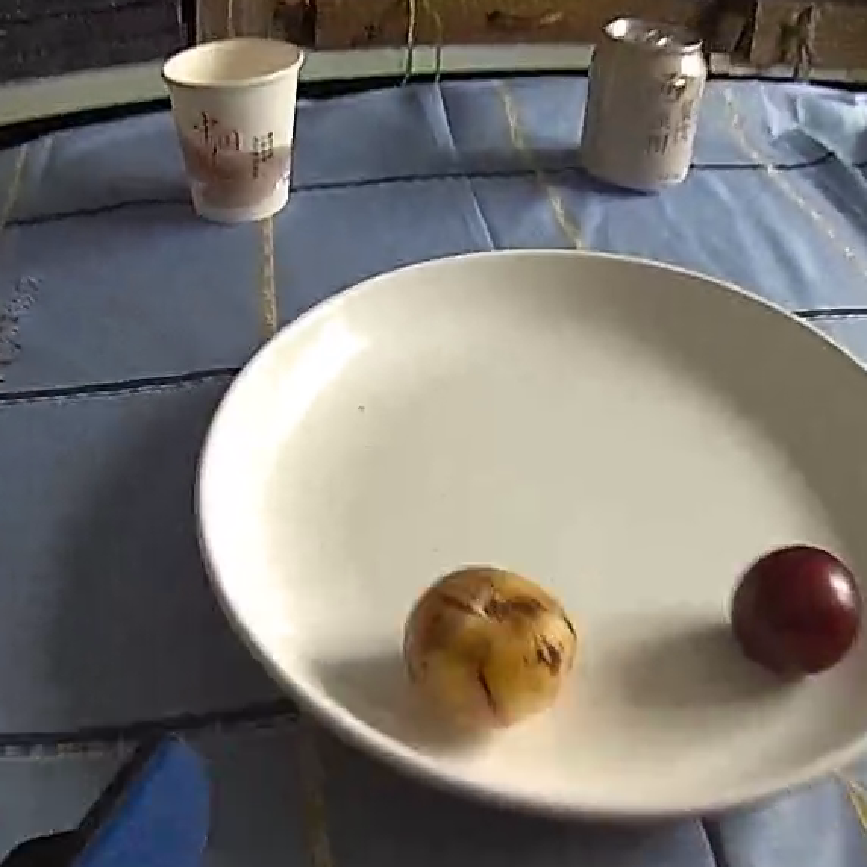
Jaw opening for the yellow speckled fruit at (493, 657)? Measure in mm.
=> 44 millimetres
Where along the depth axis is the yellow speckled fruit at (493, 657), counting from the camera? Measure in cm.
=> 23.2 centimetres
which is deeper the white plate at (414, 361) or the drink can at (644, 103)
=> the drink can
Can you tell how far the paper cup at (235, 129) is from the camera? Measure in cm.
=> 41.4 centimetres
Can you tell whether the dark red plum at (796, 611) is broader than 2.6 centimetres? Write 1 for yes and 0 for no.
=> 1
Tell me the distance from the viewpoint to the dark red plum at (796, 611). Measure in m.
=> 0.262 metres
